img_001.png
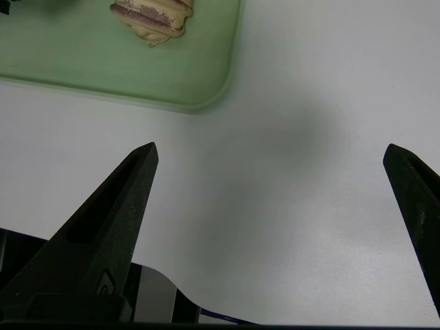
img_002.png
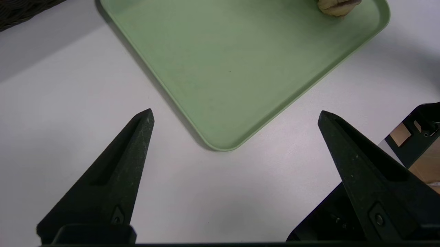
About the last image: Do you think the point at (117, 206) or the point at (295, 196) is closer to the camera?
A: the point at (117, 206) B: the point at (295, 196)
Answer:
A
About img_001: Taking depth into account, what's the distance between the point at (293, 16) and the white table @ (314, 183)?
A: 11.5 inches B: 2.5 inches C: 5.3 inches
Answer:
C
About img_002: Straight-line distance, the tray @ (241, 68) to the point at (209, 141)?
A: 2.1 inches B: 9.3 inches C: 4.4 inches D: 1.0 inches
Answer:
C
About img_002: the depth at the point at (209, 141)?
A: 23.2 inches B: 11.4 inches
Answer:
B
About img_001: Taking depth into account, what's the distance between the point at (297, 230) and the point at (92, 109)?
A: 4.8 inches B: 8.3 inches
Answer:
B
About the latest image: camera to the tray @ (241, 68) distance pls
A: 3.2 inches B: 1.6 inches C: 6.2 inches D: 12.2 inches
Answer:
D
